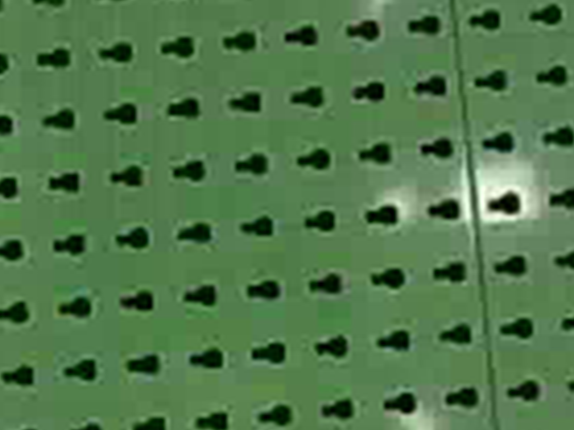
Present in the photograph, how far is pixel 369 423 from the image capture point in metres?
0.718

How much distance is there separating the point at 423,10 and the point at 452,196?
5.97 inches

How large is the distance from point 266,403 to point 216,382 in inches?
1.67

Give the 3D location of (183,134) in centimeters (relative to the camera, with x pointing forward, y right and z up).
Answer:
(70.5, -8.4, 6.5)

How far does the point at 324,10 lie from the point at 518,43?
0.523 feet

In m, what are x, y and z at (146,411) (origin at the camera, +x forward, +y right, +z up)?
(0.698, -0.112, -0.154)

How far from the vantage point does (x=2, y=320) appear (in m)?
0.686

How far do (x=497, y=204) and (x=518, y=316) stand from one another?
90mm

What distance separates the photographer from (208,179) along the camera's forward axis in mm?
706

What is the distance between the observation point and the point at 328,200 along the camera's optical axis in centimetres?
71.7

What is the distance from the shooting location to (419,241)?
725mm

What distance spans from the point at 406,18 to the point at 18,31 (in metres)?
0.312

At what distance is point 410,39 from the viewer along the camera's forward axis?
28.64 inches

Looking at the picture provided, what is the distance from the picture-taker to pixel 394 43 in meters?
0.726

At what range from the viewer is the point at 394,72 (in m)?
0.725

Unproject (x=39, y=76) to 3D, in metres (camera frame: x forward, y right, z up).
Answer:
(0.693, -0.199, 0.111)

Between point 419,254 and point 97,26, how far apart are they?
1.032ft

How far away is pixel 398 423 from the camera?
0.721 m
